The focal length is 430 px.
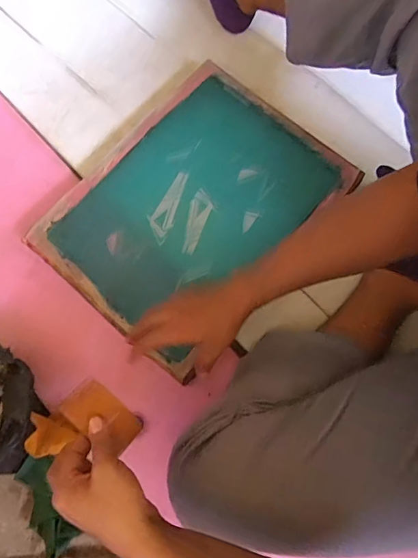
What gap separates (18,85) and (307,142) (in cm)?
54.0

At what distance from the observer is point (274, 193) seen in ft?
2.23

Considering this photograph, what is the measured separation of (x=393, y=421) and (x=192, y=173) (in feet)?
1.54

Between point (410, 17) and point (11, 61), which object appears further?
point (11, 61)

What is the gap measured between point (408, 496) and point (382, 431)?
71 millimetres

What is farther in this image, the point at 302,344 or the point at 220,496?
the point at 302,344

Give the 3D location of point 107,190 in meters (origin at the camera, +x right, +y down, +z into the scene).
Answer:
(-0.168, -0.147, 0.720)

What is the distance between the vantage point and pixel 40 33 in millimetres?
830

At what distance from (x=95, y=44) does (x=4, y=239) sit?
414 millimetres

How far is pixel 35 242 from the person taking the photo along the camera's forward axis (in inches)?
27.15

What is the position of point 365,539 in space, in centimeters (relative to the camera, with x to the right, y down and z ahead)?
(17.4, 28.8, 48.1)

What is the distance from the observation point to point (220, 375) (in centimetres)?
66.6

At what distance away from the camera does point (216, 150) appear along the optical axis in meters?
0.72

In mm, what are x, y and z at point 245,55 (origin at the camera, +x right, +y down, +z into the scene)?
(65, -399, 774)

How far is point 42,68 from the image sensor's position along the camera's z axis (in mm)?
810

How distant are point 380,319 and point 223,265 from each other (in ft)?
0.83

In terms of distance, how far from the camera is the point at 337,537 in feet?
1.57

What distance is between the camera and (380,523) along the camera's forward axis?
48.0cm

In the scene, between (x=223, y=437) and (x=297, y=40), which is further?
(x=297, y=40)

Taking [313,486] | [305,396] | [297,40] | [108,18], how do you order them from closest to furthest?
1. [313,486]
2. [305,396]
3. [297,40]
4. [108,18]

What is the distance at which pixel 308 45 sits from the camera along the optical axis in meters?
0.67

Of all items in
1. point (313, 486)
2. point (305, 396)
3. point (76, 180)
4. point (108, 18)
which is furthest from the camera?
point (108, 18)

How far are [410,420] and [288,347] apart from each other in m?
0.17
